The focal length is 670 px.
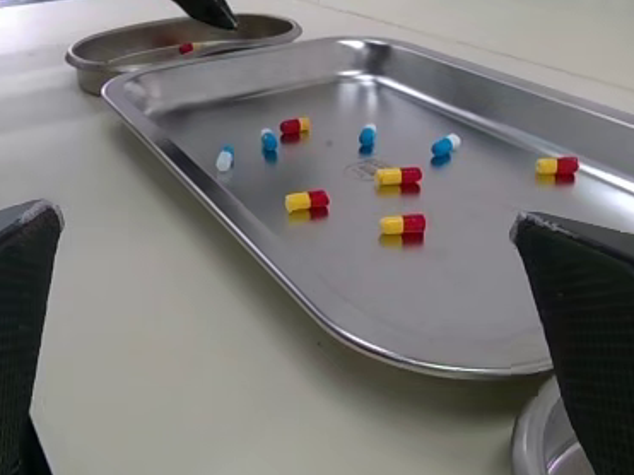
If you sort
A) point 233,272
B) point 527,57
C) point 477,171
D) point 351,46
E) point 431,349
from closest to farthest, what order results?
1. point 431,349
2. point 233,272
3. point 477,171
4. point 351,46
5. point 527,57

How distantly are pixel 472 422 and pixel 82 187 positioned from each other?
229 mm

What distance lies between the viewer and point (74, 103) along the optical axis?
1.429ft

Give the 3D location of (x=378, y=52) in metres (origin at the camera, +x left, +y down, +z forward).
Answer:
(-0.041, -0.127, 0.455)

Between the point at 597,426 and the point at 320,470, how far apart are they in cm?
11.2

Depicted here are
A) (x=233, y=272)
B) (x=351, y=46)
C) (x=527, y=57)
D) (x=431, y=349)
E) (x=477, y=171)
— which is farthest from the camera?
(x=527, y=57)

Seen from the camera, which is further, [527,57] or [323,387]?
[527,57]

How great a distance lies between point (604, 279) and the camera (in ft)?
0.277

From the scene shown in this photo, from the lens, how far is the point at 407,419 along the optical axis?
0.202 meters

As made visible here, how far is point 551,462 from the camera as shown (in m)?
0.169

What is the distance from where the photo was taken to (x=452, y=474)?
0.612ft

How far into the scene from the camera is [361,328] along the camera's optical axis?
7.60 inches

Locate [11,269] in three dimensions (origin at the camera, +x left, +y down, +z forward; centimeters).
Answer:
(3.7, 0.4, 7.7)

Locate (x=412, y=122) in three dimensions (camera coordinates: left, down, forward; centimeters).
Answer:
(-5.5, -6.8, 39.6)

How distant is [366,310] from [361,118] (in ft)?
0.620

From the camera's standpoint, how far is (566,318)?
0.095 metres

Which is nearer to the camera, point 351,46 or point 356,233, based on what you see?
point 356,233

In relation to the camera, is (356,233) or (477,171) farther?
(477,171)

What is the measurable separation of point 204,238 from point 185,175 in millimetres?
31

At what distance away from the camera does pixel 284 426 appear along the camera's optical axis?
0.657 ft

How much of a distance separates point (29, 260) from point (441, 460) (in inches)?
5.50

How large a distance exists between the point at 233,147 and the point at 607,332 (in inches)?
11.52

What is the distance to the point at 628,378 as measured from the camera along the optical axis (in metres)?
0.081
